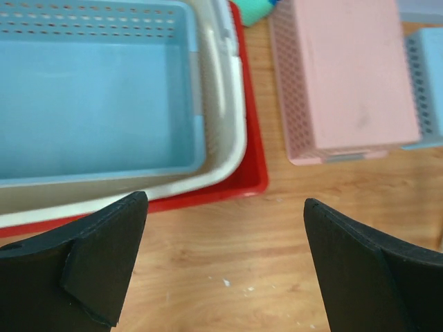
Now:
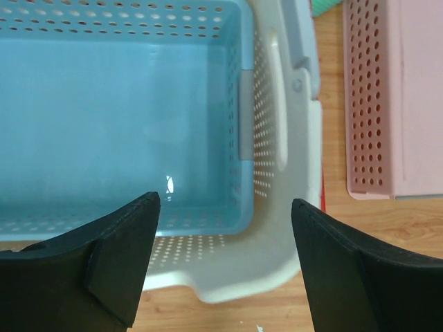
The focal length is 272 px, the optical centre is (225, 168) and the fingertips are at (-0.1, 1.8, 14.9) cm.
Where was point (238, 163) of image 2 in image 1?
[192, 120]
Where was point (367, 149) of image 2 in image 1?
[296, 120]
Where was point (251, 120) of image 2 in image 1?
[199, 86]
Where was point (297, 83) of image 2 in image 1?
[224, 48]
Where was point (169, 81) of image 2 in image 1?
[137, 73]
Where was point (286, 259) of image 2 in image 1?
[224, 162]
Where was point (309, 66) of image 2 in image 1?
[229, 35]
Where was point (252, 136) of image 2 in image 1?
[200, 98]
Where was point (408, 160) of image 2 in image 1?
[324, 121]
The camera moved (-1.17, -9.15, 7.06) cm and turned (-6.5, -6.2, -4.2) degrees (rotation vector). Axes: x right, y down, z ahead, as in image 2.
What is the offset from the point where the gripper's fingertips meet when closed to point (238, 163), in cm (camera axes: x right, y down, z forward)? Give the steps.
In image 1: (192, 120)
Lens distortion: small
Corrected for the turn = (192, 120) rotated by (6.5, 6.2, 4.2) degrees = (226, 87)
Parallax in y = 87 - 163 = -76 px
Pixels from centre = 87 - 168 = -81 px
Depth = (focal length * move down - pixels from centre * move ahead) / parallax = (272 * (-9.15) - (-81) * 7.06) / (-76) = (-2488.8 - (-571.86)) / (-76) = -1916.94 / (-76) = 25.2 cm
Right of the camera = (x - centre x) * depth / focal length = (238 - 225) * 25.2 / 272 = 1.2 cm
Down from the camera = (y - centre y) * depth / focal length = (163 - 168) * 25.2 / 272 = -0.5 cm
Offset = (right, down, depth) - fingertips = (1.2, -0.5, 25.2) - (-0.1, 1.8, 14.9) = (1.3, -2.3, 10.3) cm
Would closing now pinch that exact spot? no
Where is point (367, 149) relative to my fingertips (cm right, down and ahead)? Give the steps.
In image 1: (296, 120)
Lens distortion: small
Corrected for the turn = (296, 120) rotated by (6.5, 6.2, 4.2) degrees = (336, 92)
Parallax in y = 92 - 149 = -57 px
Pixels from centre = 92 - 168 = -76 px
Depth = (focal length * move down - pixels from centre * move ahead) / parallax = (272 * (-9.15) - (-76) * 7.06) / (-57) = (-2488.8 - (-536.56)) / (-57) = -1952.24 / (-57) = 34.2 cm
Right of the camera: about 18.1 cm
Down from the camera: about -2.4 cm
Offset = (right, down, depth) - fingertips = (18.1, -2.4, 34.2) - (-0.1, 1.8, 14.9) = (18.2, -4.2, 19.3) cm
Would closing now pinch that exact spot? no
